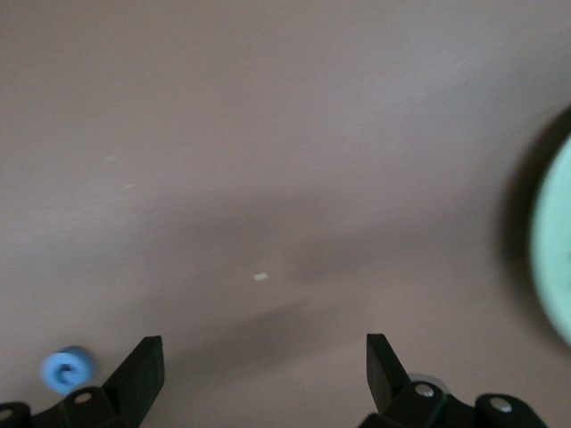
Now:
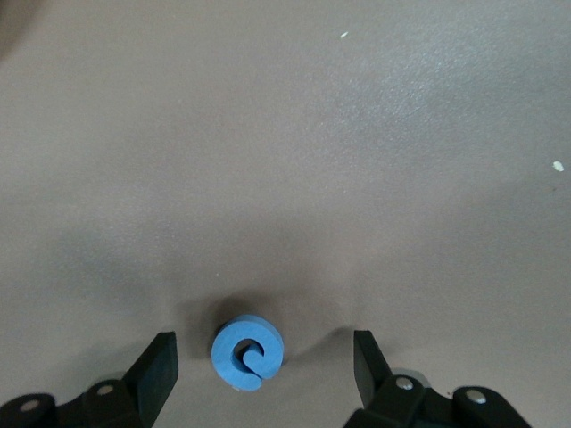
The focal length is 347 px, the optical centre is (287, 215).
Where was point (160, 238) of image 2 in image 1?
[17, 296]
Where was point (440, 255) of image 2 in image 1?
[189, 323]
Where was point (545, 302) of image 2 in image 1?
[254, 357]
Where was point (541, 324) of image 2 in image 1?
[251, 370]
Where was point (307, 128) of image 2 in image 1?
[107, 239]
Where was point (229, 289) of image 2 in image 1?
[60, 331]
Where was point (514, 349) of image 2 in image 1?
[235, 384]
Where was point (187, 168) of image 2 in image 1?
[34, 256]
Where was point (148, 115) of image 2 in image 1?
[10, 221]
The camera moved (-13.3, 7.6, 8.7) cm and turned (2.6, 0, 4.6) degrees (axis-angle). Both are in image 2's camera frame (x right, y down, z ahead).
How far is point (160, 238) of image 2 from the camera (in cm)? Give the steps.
Match in image 1: (17, 296)
Lens distortion: small
Without the rotation = (17, 296) rotated by (-2.6, 0, -4.6) degrees = (22, 335)
Disparity in x = 22 − 160 = -138 px
Pixels from centre = 22 − 287 = -265 px
Depth = (focal length × move right − pixels from centre × move ahead) / disparity = (347 × (-13.3) − (-265) × 8.7) / (-138) = (-4615.1 − (-2305.5)) / (-138) = -2309.6 / (-138) = 16.7 cm
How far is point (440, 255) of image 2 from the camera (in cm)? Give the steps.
Match in image 1: (189, 323)
Lens distortion: small
Without the rotation = (189, 323) rotated by (-2.6, 0, -4.6) degrees = (197, 348)
Disparity in x = 197 − 440 = -243 px
Pixels from centre = 197 − 287 = -90 px
Depth = (focal length × move right − pixels from centre × move ahead) / disparity = (347 × (-13.3) − (-90) × 8.7) / (-243) = (-4615.1 − (-783)) / (-243) = -3832.1 / (-243) = 15.8 cm
